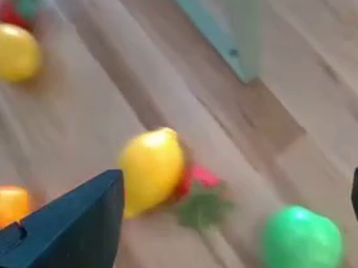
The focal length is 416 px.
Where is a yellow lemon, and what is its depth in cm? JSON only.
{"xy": [150, 166], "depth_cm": 26.2}
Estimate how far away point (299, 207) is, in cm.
26.4
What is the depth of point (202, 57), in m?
0.313
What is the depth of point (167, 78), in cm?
31.3
